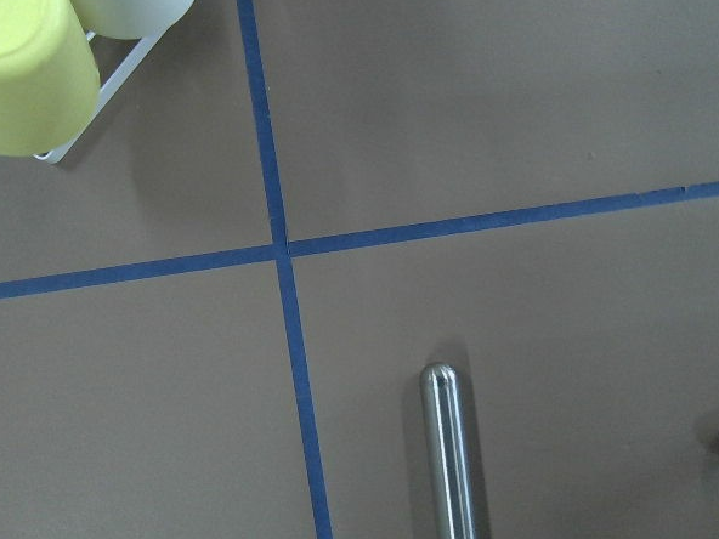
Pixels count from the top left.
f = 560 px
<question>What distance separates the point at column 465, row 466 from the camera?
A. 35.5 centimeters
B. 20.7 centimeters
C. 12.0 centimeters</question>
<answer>A.</answer>
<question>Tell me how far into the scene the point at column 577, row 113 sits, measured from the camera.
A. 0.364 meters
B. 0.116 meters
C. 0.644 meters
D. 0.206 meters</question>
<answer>A.</answer>
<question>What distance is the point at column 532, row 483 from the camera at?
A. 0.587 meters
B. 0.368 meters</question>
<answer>B.</answer>
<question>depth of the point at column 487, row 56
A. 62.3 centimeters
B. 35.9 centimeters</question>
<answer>B.</answer>
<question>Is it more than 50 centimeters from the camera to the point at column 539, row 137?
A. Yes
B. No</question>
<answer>B.</answer>
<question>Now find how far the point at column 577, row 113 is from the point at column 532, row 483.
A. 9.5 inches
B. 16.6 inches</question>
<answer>A.</answer>
